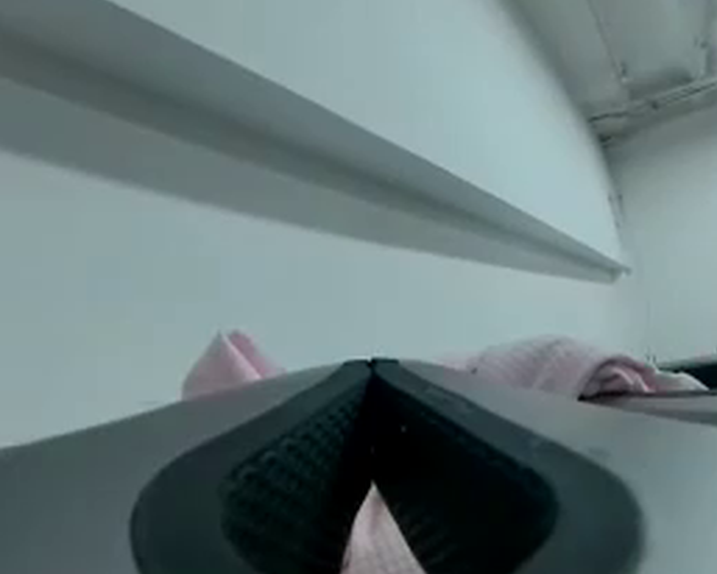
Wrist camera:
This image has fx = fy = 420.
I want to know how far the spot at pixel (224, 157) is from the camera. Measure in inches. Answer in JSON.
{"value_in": 26}
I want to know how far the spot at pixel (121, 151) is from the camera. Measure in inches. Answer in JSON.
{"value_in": 20}
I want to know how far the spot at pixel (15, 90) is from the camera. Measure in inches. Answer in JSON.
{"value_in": 16}
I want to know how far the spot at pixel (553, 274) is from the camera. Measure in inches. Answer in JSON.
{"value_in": 83}
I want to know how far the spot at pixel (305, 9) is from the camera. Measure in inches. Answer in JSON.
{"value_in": 23}
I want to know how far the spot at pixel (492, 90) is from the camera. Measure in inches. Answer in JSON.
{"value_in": 52}
